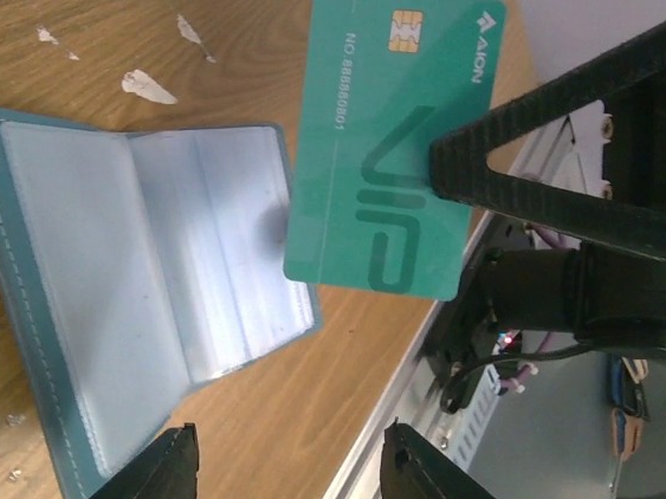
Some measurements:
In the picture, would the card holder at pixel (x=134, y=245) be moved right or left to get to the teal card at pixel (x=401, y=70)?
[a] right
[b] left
a

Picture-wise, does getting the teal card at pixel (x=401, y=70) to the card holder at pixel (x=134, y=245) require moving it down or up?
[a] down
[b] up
a

